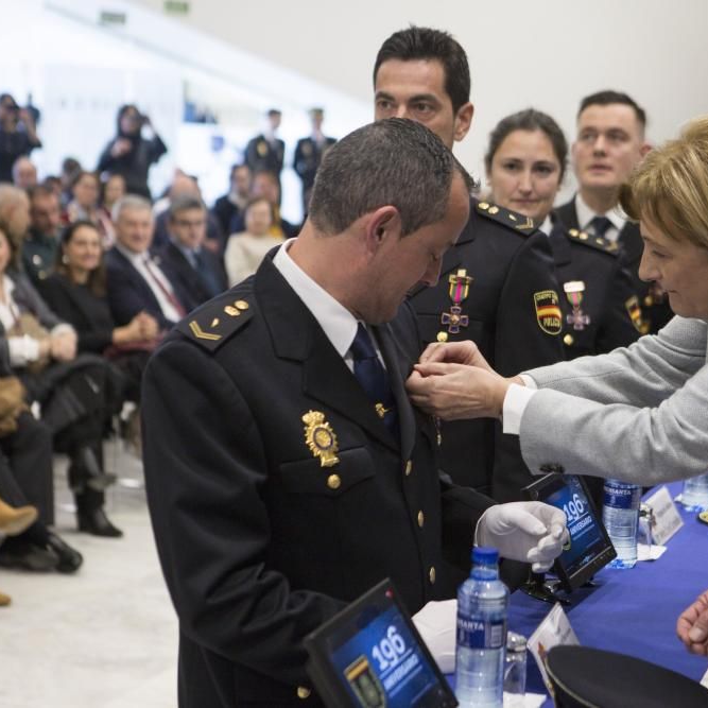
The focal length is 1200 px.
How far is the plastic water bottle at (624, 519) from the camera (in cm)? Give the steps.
Edge pixels: (623, 482), (618, 568)
Actual size ≈ 18.4 cm
Size in pixels = sqrt((623 - 618)^2 + (568 - 482)^2) = 86 px
Distance from the camera = focal length * actual size / size in pixels = 1200 * 18.4 / 86 = 256.7 cm
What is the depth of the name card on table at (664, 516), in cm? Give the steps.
Edge pixels: (661, 486), (661, 546)
Actual size ≈ 13.9 cm
Size in pixels = 546 - 486 = 60 px
Distance from the camera = focal length * actual size / size in pixels = 1200 * 13.9 / 60 = 278.0 cm
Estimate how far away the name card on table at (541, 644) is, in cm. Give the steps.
Edge pixels: (557, 603), (553, 699)
Actual size ≈ 15.2 cm
Size in pixels = sqrt((557 - 553)^2 + (699 - 603)^2) = 96 px
Distance from the camera = focal length * actual size / size in pixels = 1200 * 15.2 / 96 = 190.0 cm
